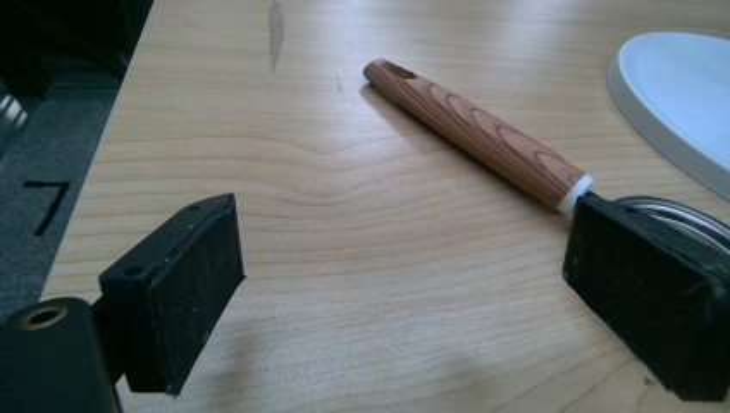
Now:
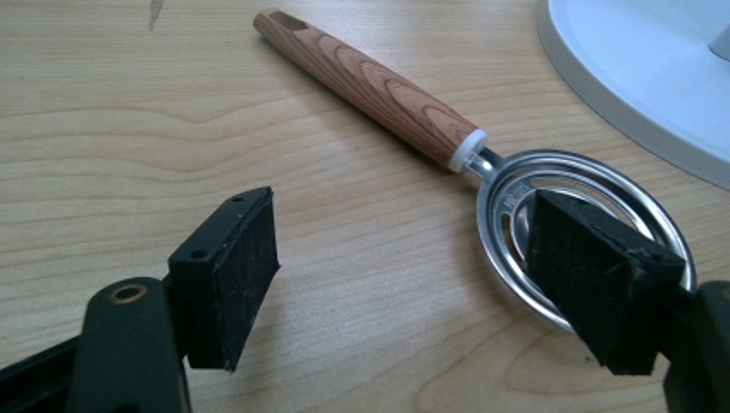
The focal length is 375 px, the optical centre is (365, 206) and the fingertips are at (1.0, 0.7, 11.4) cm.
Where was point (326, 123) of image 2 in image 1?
[435, 161]
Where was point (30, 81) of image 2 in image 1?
[179, 111]
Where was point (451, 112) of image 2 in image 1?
[559, 158]
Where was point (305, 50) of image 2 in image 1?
[417, 96]
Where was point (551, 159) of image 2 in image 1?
[653, 205]
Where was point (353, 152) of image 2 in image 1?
[465, 188]
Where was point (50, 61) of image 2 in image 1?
[193, 94]
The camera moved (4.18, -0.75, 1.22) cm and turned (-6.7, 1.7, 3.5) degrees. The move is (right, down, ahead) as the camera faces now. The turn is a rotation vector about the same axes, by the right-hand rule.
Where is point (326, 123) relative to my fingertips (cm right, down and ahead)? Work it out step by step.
In image 1: (435, 161)
Lens distortion: small
Corrected for the turn = (435, 161) rotated by (6.7, -1.7, -3.5) degrees = (421, 112)
Disparity in x = 421 - 326 = 95 px
Pixels from centre = 421 - 365 = 56 px
Depth = (focal length × move right - pixels from centre × move ahead) / disparity = (375 × 4.18 - 56 × 1.22) / 95 = (1567.5 - 68.32) / 95 = 1499.18 / 95 = 15.8 cm
Right of the camera = (x - centre x) × depth / focal length = (326 - 365) × 15.8 / 375 = -1.6 cm
Down from the camera = (y - centre y) × depth / focal length = (123 - 206) × 15.8 / 375 = -3.5 cm
Offset = (right, down, depth) - fingertips = (-1.6, -3.5, 15.8) - (1.0, 0.7, 11.4) = (-2.6, -4.2, 4.4) cm
Between the fingers? no
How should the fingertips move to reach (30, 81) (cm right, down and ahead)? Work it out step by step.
In image 1: (179, 111)
Lens distortion: small
Corrected for the turn = (179, 111) rotated by (6.7, -1.7, -3.5) degrees = (151, 73)
Disparity in x = 151 - 30 = 121 px
Pixels from centre = 151 - 365 = -214 px
Depth = (focal length × move right - pixels from centre × move ahead) / disparity = (375 × 4.18 - (-214) × 1.22) / 121 = (1567.5 - (-261.08)) / 121 = 1828.58 / 121 = 15.1 cm
Right of the camera = (x - centre x) × depth / focal length = (30 - 365) × 15.1 / 375 = -13.5 cm
Down from the camera = (y - centre y) × depth / focal length = (81 - 206) × 15.1 / 375 = -5.0 cm
Offset = (right, down, depth) - fingertips = (-13.5, -5.0, 15.1) - (1.0, 0.7, 11.4) = (-14.5, -5.7, 3.7) cm
Between the fingers? no
